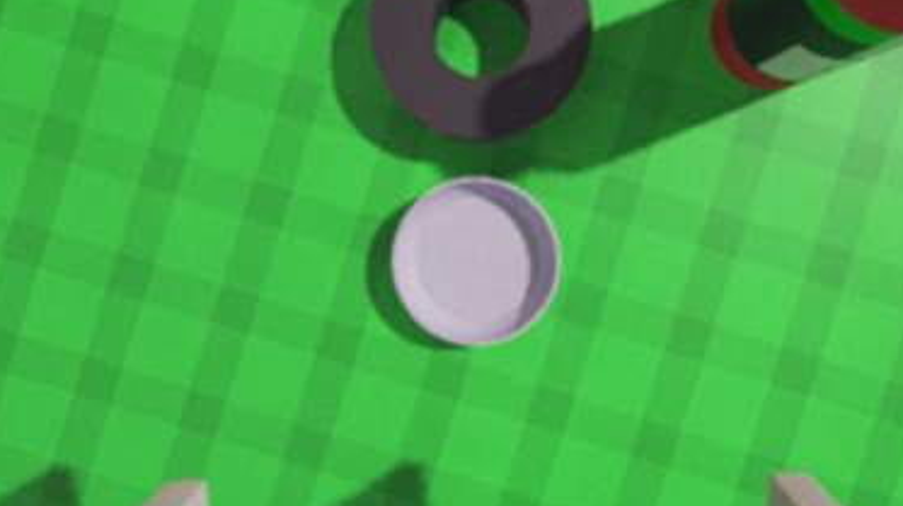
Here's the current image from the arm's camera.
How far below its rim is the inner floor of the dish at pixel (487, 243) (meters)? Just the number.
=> 0.010
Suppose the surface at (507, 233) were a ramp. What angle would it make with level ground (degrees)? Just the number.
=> 0
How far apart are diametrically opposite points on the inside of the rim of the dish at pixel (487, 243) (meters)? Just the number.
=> 0.053
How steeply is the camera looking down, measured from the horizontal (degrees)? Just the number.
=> 83
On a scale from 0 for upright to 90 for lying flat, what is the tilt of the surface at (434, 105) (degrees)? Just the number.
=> 90
